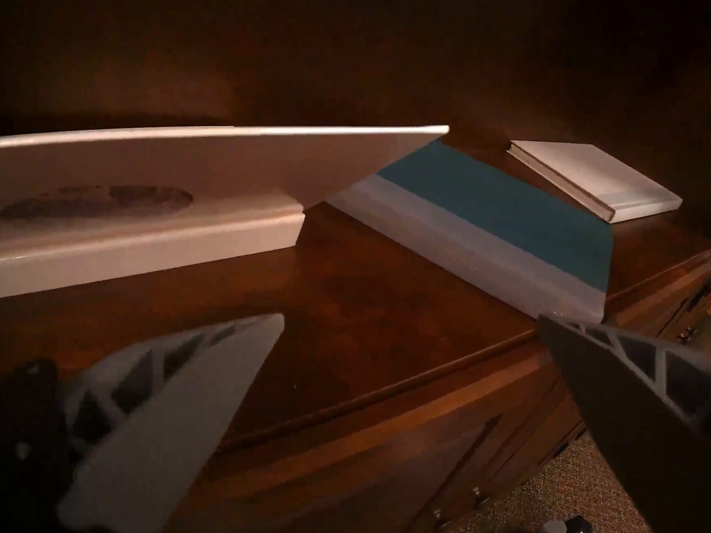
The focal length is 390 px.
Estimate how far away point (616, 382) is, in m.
0.07
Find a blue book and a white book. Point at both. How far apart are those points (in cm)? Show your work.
Blue book: at (531, 249), depth ≈ 31.4 cm
White book: at (599, 181), depth ≈ 55.2 cm
Offset across the image ≈ 19.0 cm
Depth offset = 55.2 − 31.4 = 23.8 cm
Distance = √(offset across the image² + depth offset²) = √(19.0² + 23.8²) = 30.5 cm
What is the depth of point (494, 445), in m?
0.36
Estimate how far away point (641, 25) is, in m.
0.61
